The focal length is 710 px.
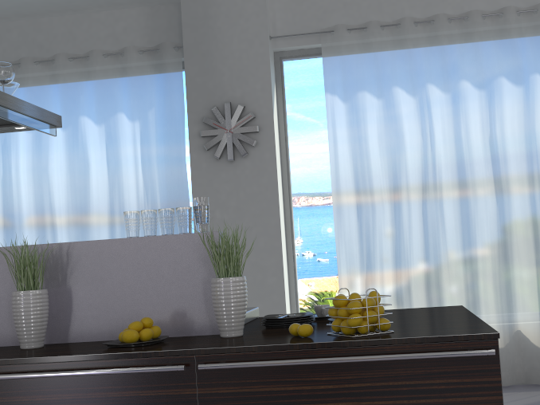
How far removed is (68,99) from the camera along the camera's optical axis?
252 inches

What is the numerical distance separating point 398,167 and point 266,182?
1.12 m

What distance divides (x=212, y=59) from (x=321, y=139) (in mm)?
1166

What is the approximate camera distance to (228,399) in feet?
8.39

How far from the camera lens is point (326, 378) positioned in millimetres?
2504

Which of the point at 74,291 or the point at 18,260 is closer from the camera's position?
the point at 18,260

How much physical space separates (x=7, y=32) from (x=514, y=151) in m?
4.66

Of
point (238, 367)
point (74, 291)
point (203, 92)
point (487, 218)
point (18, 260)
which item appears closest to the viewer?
point (238, 367)

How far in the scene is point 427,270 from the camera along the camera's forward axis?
577cm

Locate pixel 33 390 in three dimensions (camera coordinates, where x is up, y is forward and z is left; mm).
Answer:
(-705, 2685, 886)

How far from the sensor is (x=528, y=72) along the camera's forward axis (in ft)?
19.0

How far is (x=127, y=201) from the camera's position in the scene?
248 inches

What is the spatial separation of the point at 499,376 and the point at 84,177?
15.6ft

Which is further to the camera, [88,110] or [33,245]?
[88,110]

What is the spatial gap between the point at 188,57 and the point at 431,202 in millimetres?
2424

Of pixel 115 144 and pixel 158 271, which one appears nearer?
pixel 158 271

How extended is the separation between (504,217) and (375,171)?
3.70 feet

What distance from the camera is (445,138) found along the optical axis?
5.83 m

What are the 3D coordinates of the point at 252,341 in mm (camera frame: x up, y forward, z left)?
(-532, 2695, 68)

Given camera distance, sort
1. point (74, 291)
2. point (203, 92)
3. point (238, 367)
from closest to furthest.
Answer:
point (238, 367) < point (74, 291) < point (203, 92)

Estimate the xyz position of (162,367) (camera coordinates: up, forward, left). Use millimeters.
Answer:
(-595, 2561, 389)

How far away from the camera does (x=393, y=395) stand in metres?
2.46

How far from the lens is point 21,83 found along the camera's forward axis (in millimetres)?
6513
